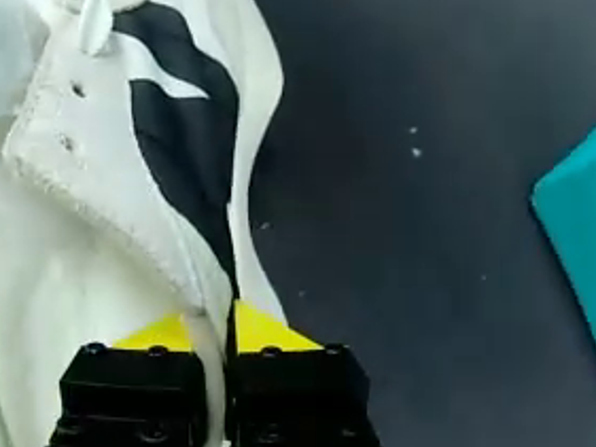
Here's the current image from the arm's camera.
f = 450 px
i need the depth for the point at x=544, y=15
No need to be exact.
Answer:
Roughly 0.30 m.
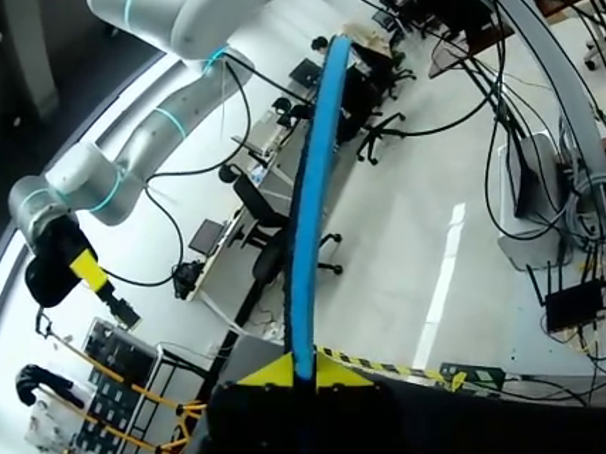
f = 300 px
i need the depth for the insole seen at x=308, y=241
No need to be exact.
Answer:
Roughly 0.08 m.
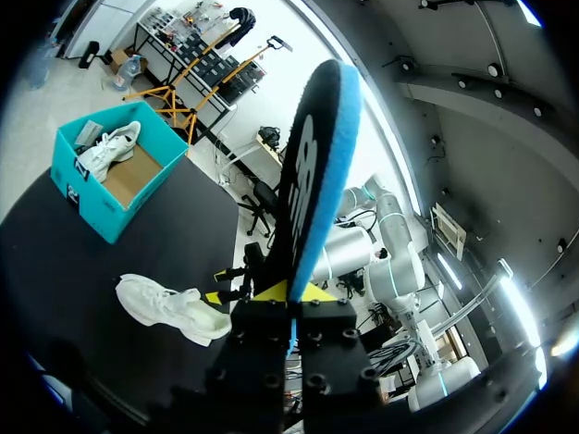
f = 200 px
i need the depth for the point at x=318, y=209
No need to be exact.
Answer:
Roughly 0.07 m.
